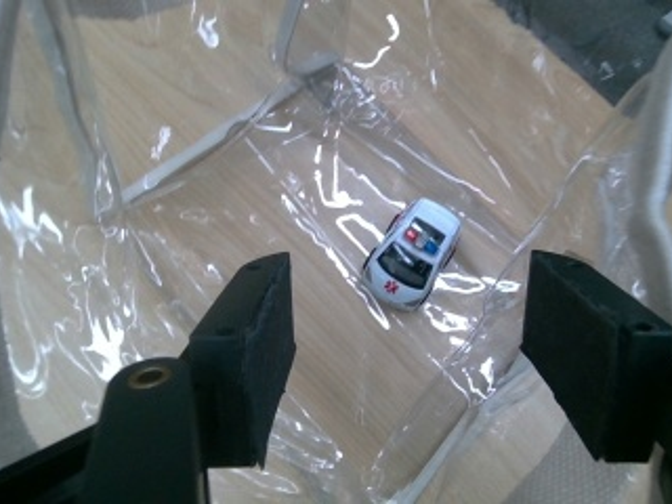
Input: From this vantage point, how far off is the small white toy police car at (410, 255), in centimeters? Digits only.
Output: 25.3
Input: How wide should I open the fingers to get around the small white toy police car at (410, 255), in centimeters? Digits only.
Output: 3.6
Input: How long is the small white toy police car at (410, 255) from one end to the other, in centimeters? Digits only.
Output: 6.3
